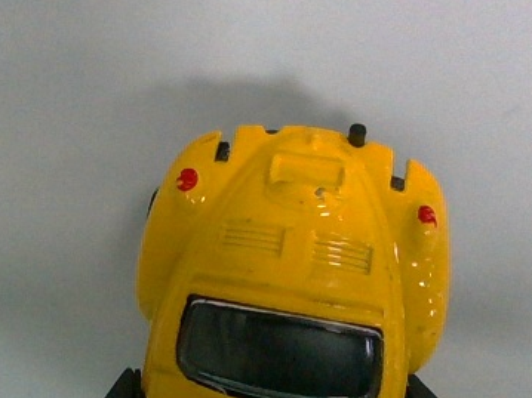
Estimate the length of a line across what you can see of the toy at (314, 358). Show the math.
Actual size ≈ 4.0 cm
Endpoints: (145, 358), (427, 358)
Size in the image = 427 - 145 = 282 px
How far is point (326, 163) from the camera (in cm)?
8.0
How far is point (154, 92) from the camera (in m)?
0.108
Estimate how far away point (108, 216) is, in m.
0.121
